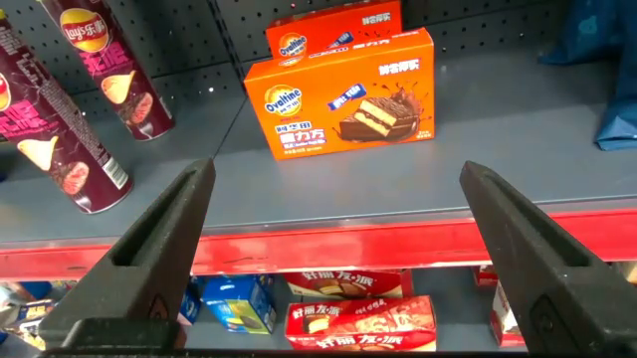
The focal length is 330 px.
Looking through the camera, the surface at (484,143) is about 32.2 centimeters away.
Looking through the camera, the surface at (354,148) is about 36.2 centimeters away.
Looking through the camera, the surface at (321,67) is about 30.6 centimeters away.
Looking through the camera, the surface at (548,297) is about 7.7 centimeters away.
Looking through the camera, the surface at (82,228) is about 36.8 centimeters away.
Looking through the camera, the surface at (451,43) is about 47.0 centimeters away.
